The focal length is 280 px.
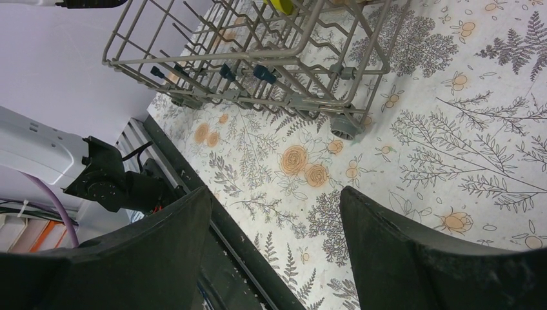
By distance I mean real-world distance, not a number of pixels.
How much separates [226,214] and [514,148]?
324mm

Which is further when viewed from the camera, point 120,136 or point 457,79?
point 120,136

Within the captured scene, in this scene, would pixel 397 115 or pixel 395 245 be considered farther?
pixel 397 115

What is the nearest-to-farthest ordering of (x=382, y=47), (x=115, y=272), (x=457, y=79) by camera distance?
(x=115, y=272) → (x=457, y=79) → (x=382, y=47)

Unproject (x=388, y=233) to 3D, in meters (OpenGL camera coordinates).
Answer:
(0.034, -0.023, -0.085)

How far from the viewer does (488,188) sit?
0.730ft

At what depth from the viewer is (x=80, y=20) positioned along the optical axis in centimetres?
56.1

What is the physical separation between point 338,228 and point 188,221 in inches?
8.13

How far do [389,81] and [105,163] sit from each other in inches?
15.26

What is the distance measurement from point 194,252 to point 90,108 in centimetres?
68.1

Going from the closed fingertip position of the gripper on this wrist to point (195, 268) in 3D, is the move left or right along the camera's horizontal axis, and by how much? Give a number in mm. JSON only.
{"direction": "left", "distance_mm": 34}

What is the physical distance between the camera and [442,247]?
70 millimetres

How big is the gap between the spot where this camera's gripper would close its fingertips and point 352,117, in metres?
0.170

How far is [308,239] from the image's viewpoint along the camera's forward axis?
0.302 m

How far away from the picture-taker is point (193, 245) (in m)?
0.120

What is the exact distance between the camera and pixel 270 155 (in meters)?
0.377

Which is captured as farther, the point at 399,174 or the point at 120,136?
the point at 120,136

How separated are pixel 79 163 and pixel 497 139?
18.15 inches

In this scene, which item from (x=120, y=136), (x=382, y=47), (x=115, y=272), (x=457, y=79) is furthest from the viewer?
(x=120, y=136)

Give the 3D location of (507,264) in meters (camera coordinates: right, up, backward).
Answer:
(0.036, -0.017, -0.043)

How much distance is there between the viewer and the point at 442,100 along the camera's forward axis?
0.266 meters

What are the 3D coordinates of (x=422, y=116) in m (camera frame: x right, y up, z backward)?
(0.144, 0.041, -0.273)

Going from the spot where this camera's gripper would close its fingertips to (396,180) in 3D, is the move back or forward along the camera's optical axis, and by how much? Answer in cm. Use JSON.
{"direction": "forward", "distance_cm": 11.8}

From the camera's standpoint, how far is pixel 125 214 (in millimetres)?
560

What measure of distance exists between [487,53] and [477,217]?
0.499 ft

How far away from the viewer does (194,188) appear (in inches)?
18.02

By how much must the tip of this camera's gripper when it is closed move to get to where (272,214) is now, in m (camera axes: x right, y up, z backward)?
(-0.004, -0.050, -0.194)
